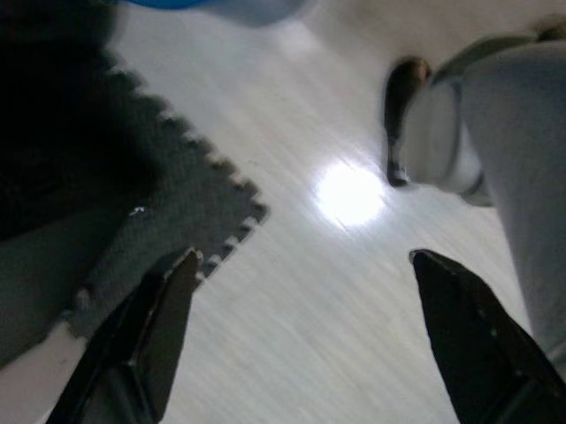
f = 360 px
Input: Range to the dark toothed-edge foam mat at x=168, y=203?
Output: Its depth is about 650 millimeters.
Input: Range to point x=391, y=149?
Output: Its depth is about 578 millimeters.
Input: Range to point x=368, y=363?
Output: Its depth is about 698 millimeters.
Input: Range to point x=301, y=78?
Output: Its depth is about 563 millimeters.
